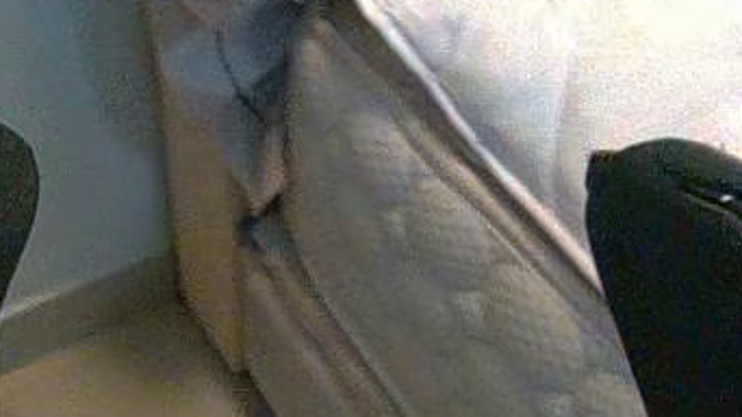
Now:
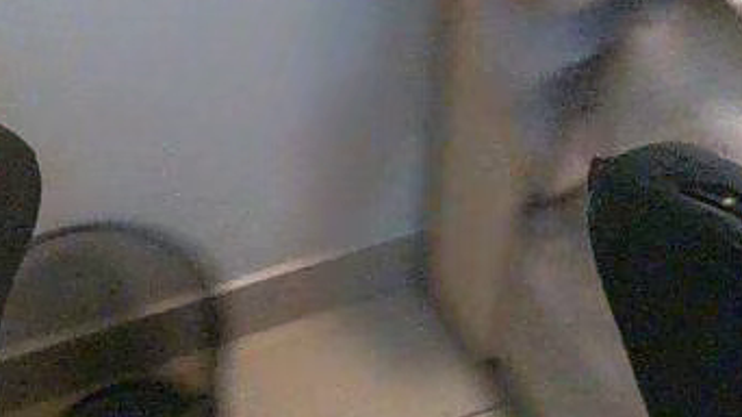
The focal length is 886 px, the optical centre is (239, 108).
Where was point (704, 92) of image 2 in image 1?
[361, 99]
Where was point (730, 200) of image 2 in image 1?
on the gripper
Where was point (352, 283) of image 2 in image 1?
[95, 313]
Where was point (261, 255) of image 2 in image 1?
out of view
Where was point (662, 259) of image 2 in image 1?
on the gripper
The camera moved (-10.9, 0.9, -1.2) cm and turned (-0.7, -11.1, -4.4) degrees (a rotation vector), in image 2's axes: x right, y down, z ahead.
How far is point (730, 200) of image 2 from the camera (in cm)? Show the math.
In image 1: it moves with the camera, so can't triangulate
Depth by eye ≈ 7.9 cm
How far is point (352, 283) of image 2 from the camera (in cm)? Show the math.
In image 1: (95, 313)
Lens distortion: small
With the camera's turn undone = (95, 313) rotated by (0.7, 11.1, 4.4) degrees = (253, 294)
Disparity in x = 253 − 352 = -99 px
Pixels from centre = 253 − 239 = 14 px
Depth = (focal length × move right − pixels from centre × move ahead) ÷ disparity = (886 × (-10.9) − 14 × (-1.2)) ÷ (-99) = (-9657.4 − (-16.8)) ÷ (-99) = -9640.6 ÷ (-99) = 97.4 cm
